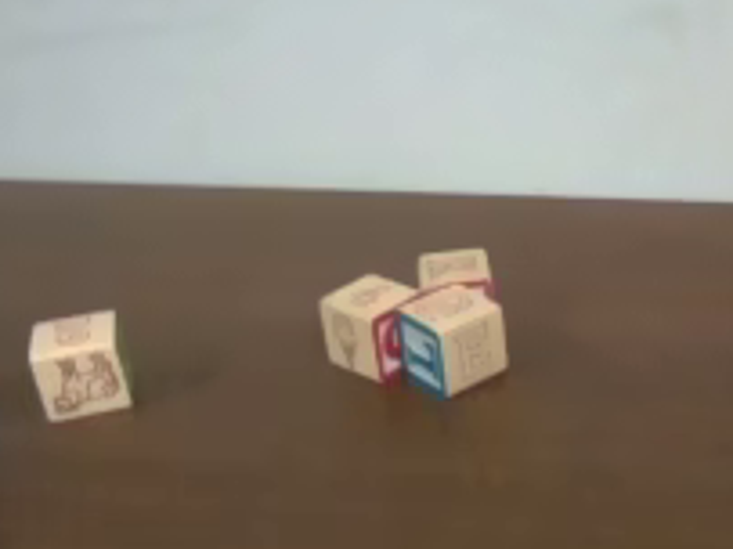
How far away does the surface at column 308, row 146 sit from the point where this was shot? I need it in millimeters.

678 mm

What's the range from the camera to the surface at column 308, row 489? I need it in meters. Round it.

0.43 m

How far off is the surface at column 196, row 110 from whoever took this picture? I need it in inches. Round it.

27 in

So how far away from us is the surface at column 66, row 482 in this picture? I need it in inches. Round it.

18 in

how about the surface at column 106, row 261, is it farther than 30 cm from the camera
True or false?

true

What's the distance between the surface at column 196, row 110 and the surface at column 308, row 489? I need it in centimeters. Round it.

32 cm

